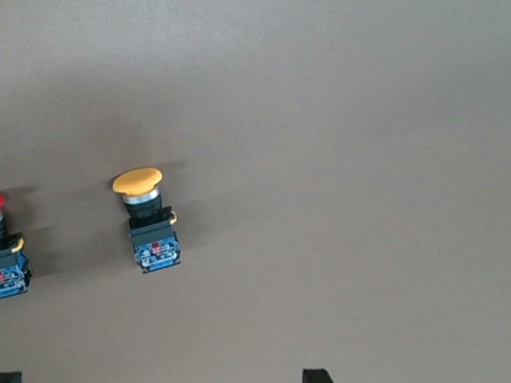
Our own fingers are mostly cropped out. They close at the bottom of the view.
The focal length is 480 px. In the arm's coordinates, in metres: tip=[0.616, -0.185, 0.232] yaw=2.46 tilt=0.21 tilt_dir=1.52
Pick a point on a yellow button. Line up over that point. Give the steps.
Yellow button: at (148, 218)
Where the gripper would land: (142, 207)
Error right in the picture ≈ 0.005 m
Error up in the picture ≈ -0.011 m
Picture right, in the arm's axes = (cos(yaw), sin(yaw)) = (cos(2.46), sin(2.46)) = (-0.777, 0.630)
Picture up, in the arm's axes = (-sin(yaw), cos(yaw)) = (-0.630, -0.777)
Move = error right × picture right + error up × picture up = 0.005 × (-0.777, 0.630) + (-0.011) × (-0.630, -0.777) = (0.003, 0.012) m
Goal = tip + move = (0.616, -0.185) + (0.003, 0.012) = (0.619, -0.173) m
Distance to move = √(0.003² + 0.012²) = 0.012 m
Lined up before the move (within 0.02 m)? 0.012 < 0.02, so yes
